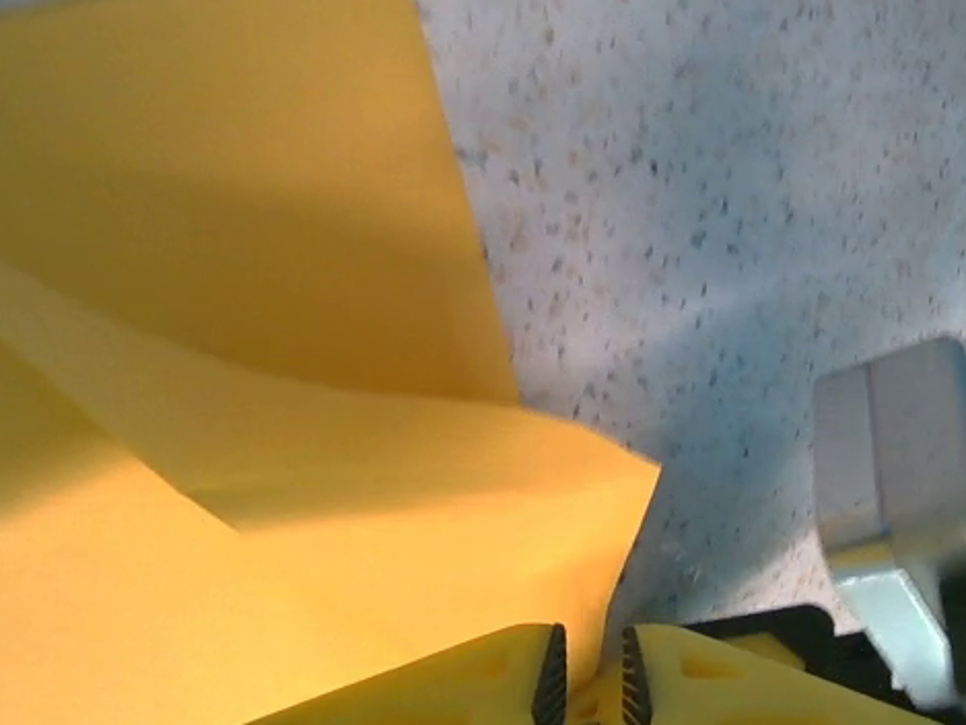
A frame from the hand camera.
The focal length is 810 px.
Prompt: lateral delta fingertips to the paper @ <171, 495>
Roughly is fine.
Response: Relative to the jaws, the side-to-side position of the paper @ <171, 495> is 2 inches to the left.

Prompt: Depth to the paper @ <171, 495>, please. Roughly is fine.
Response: The estimated depth of the paper @ <171, 495> from the camera is 4 inches.

